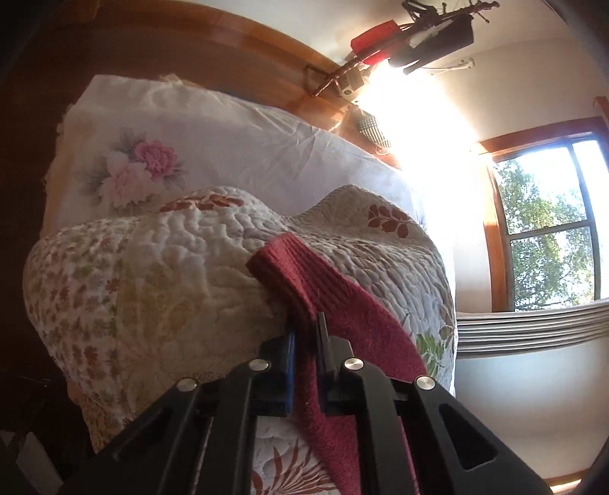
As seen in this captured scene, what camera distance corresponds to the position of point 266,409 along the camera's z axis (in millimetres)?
64

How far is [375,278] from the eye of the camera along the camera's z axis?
17.9 cm

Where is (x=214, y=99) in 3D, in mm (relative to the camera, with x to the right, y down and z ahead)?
(-162, -288, 326)

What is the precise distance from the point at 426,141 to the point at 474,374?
2.087m

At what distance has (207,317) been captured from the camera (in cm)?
10.6

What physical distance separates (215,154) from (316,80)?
6.293 ft

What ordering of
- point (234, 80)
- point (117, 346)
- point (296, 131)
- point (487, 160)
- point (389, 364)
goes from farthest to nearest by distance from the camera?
point (487, 160) > point (234, 80) > point (296, 131) > point (389, 364) > point (117, 346)

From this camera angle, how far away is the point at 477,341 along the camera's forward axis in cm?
136.8

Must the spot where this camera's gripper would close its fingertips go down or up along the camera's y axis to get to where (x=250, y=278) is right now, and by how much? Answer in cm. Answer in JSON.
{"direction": "up", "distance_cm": 2.5}

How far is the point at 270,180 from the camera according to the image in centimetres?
38.7

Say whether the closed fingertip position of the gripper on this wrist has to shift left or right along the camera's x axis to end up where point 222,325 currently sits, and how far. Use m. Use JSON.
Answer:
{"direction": "left", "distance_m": 0.040}

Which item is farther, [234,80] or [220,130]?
[234,80]

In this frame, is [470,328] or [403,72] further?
[470,328]

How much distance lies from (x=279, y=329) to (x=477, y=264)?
1994mm

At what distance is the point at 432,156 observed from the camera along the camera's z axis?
1699 mm

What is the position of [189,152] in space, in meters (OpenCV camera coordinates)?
(-0.167, -0.156, 0.285)

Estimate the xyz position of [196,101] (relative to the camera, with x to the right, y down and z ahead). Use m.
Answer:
(-0.183, -0.268, 0.299)

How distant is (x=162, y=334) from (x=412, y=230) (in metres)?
0.304

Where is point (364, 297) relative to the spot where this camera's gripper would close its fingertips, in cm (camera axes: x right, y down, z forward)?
(3.6, -1.2, 0.8)

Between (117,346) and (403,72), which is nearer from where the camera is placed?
(117,346)

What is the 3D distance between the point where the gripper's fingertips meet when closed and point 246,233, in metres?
0.066

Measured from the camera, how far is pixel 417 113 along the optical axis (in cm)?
170.8

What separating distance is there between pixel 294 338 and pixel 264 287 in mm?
36

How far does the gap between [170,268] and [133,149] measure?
24.6 cm

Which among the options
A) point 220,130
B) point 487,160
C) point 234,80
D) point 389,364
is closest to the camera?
point 389,364

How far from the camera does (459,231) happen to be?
1.623 meters

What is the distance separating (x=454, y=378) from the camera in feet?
5.076
